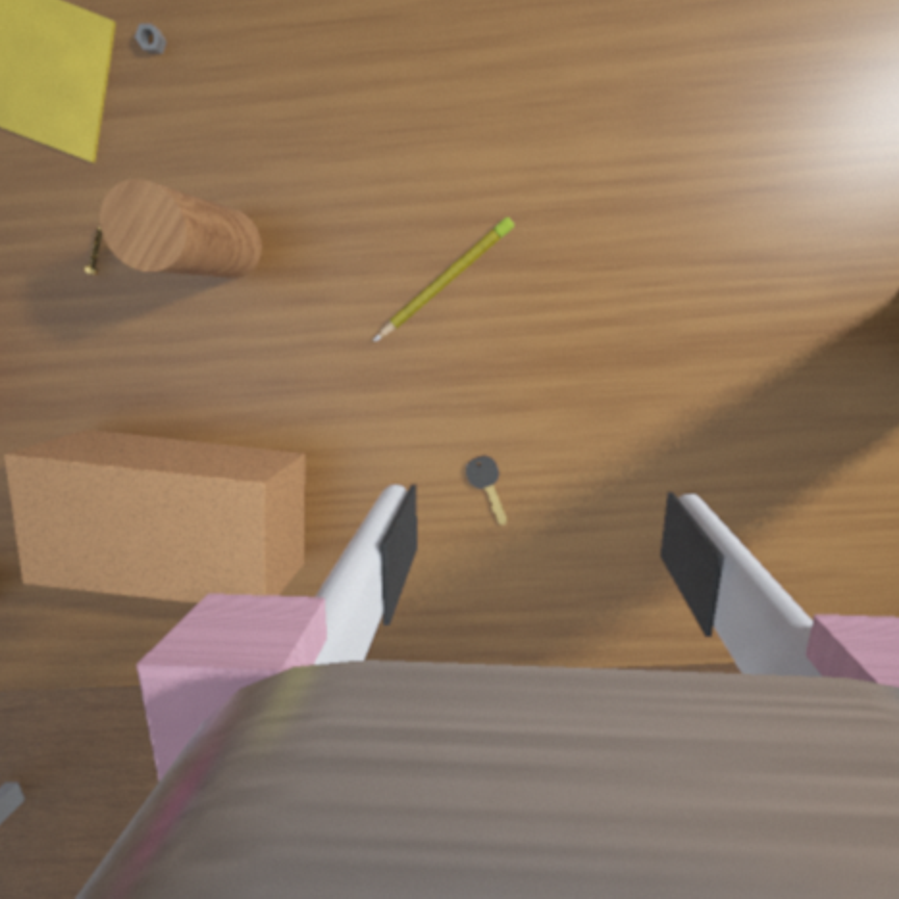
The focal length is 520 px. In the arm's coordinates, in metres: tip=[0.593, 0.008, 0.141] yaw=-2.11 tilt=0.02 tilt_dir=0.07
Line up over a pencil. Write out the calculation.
Pencil: at (447, 276)
Spot straight below the gripper: (525, 389)
Offset right in the image ≈ -0.054 m
Offset up in the image ≈ 0.074 m
Image right, in the arm's axes = (cos(yaw), sin(yaw)) = (cos(-2.11), sin(-2.11)) = (-0.513, -0.858)
Image up, in the arm's axes = (-sin(yaw), cos(yaw)) = (0.858, -0.513)
Move = offset right * image right + offset up * image up = -0.054 * (-0.513, -0.858) + 0.074 * (0.858, -0.513) = (0.091, 0.008) m
Goal = tip + move = (0.593, 0.008) + (0.091, 0.008) = (0.684, 0.016) m
Distance to move = sqrt(0.091^2 + 0.008^2) = 0.091 m
Lined up already (within 0.02 m)? 0.091 >= 0.02, so no
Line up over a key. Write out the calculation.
Key: at (486, 482)
Spot straight below the gripper: (525, 389)
Offset right in the image ≈ -0.027 m
Offset up in the image ≈ -0.068 m
Image right, in the arm's axes = (cos(yaw), sin(yaw)) = (cos(-2.11), sin(-2.11)) = (-0.513, -0.858)
Image up, in the arm's axes = (-sin(yaw), cos(yaw)) = (0.858, -0.513)
Move = offset right * image right + offset up * image up = -0.027 * (-0.513, -0.858) + (-0.068) * (0.858, -0.513) = (-0.044, 0.058) m
Goal = tip + move = (0.593, 0.008) + (-0.044, 0.058) = (0.549, 0.066) m
Distance to move = sqrt((-0.044)^2 + 0.058^2) = 0.073 m
Lined up already (within 0.02 m)? 0.073 >= 0.02, so no
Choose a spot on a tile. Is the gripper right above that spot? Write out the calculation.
Tile: at (39, 66)
Spot straight below the gripper: (525, 389)
Offset right in the image ≈ -0.306 m
Offset up in the image ≈ 0.193 m
Image right, in the arm's axes = (cos(yaw), sin(yaw)) = (cos(-2.11), sin(-2.11)) = (-0.513, -0.858)
Image up, in the arm's axes = (-sin(yaw), cos(yaw)) = (0.858, -0.513)
Move = offset right * image right + offset up * image up = -0.306 * (-0.513, -0.858) + 0.193 * (0.858, -0.513) = (0.323, 0.164) m
Goal = tip + move = (0.593, 0.008) + (0.323, 0.164) = (0.916, 0.172) m
Distance to move = sqrt(0.323^2 + 0.164^2) = 0.362 m
Lined up (within 0.02 m)? 0.362 >= 0.02, so no
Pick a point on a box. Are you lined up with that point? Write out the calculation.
Box: at (156, 516)
Spot straight below the gripper: (525, 389)
Offset right in the image ≈ -0.231 m
Offset up in the image ≈ -0.076 m
Image right, in the arm's axes = (cos(yaw), sin(yaw)) = (cos(-2.11), sin(-2.11)) = (-0.513, -0.858)
Image up, in the arm's axes = (-sin(yaw), cos(yaw)) = (0.858, -0.513)
Move = offset right * image right + offset up * image up = -0.231 * (-0.513, -0.858) + (-0.076) * (0.858, -0.513) = (0.053, 0.237) m
Goal = tip + move = (0.593, 0.008) + (0.053, 0.237) = (0.646, 0.245) m
Distance to move = sqrt(0.053^2 + 0.237^2) = 0.243 m
Lined up (within 0.02 m)? 0.243 >= 0.02, so no
